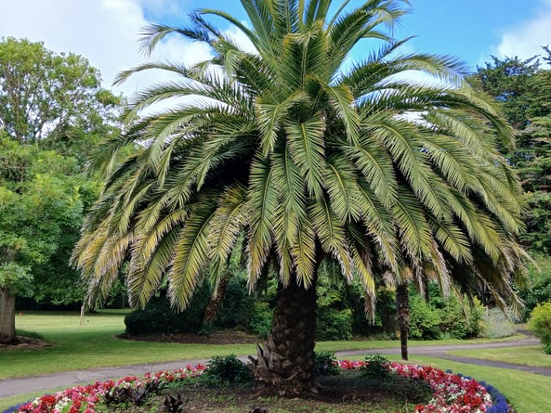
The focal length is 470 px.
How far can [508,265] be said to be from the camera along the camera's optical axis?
7492 millimetres

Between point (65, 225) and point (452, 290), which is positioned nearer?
point (452, 290)

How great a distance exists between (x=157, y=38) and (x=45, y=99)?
42.6 ft

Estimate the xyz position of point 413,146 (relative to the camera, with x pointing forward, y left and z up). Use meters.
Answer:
(6.50, -1.89, 0.83)

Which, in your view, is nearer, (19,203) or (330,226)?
(330,226)

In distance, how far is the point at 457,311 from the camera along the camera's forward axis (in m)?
24.0

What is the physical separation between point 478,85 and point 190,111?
4.40 m

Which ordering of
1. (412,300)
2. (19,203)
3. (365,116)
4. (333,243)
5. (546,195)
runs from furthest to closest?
(546,195) → (412,300) → (19,203) → (365,116) → (333,243)

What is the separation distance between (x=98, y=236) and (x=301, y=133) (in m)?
3.81

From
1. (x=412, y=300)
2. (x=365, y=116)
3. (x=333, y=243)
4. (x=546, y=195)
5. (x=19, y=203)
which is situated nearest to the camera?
(x=333, y=243)

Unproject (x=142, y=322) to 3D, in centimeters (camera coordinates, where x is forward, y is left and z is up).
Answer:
(2110, 596, -521)

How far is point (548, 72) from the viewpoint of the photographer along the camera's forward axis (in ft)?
111

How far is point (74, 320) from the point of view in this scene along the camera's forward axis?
33.4 metres

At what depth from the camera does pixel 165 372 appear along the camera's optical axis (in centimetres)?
1029

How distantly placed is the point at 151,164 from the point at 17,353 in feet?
40.5

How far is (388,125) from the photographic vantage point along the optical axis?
6.85 m

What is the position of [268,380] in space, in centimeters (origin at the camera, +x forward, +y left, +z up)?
(785, 12, -289)

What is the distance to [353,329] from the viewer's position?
23150 mm

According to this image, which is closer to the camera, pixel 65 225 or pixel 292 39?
pixel 292 39

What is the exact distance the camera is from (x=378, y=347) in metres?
19.5

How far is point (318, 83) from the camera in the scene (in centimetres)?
670

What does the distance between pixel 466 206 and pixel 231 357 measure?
5.44 metres

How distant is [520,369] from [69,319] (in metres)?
30.4
